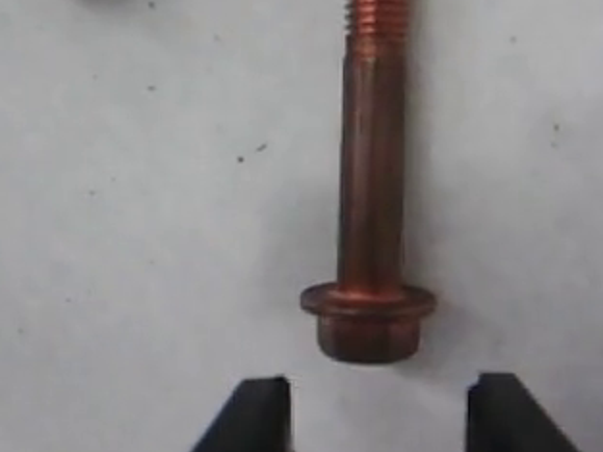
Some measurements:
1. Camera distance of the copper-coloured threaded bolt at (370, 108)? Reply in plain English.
Along the camera's viewing axis, the copper-coloured threaded bolt at (370, 108) is 133 mm out.
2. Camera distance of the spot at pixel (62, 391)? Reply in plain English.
Along the camera's viewing axis, the spot at pixel (62, 391) is 164 mm out.
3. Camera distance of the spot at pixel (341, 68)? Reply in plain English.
Along the camera's viewing axis, the spot at pixel (341, 68) is 136 mm out.
